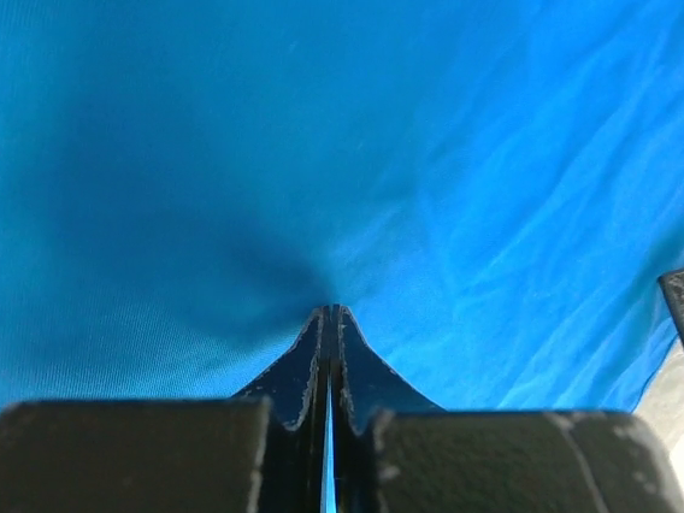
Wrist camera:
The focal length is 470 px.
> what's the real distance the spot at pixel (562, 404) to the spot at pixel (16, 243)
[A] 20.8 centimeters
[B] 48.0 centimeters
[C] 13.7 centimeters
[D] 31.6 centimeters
D
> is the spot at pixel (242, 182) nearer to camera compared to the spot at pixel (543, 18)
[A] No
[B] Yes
B
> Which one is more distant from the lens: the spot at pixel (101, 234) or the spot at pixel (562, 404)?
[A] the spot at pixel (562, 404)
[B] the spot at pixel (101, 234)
A
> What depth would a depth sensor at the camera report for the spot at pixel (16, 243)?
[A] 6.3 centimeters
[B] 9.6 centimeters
B
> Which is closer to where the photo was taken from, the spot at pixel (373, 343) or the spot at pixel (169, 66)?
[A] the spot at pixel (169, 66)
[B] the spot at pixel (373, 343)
A
